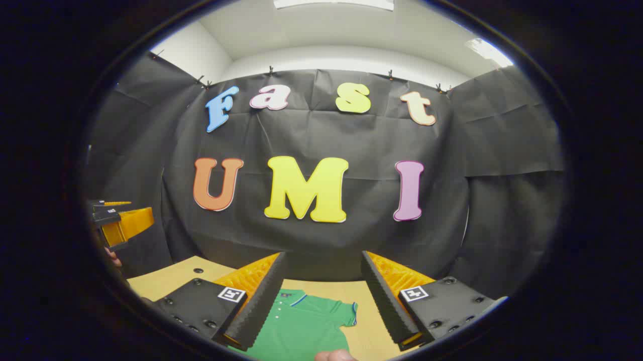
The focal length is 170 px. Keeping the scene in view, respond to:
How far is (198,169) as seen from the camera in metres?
0.667

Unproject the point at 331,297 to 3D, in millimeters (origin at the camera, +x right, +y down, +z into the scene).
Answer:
(36, 529, 505)

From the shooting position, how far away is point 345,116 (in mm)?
731

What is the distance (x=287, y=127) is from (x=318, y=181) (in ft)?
1.092

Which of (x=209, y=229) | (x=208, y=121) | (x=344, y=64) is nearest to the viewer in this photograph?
(x=209, y=229)

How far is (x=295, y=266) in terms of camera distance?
640 mm

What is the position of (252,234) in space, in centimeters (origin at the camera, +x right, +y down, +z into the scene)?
(-31.5, 25.7, 64.5)

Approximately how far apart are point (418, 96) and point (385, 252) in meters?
1.036

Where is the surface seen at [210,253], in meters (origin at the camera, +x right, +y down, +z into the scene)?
(-0.603, 0.422, 0.624)

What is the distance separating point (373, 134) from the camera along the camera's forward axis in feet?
2.341

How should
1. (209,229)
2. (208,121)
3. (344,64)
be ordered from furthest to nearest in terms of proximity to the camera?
(344,64)
(208,121)
(209,229)

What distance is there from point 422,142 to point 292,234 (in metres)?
0.810

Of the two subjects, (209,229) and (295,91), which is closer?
(209,229)

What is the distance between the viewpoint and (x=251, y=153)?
69.1 centimetres

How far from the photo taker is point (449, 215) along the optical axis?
0.628m

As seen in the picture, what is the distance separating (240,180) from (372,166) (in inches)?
23.90

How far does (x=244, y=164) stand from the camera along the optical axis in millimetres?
684

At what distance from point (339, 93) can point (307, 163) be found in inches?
19.87

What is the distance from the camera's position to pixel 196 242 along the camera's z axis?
62.3cm

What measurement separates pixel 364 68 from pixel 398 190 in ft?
3.054

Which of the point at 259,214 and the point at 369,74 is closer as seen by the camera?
the point at 259,214

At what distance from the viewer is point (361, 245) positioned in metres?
0.642
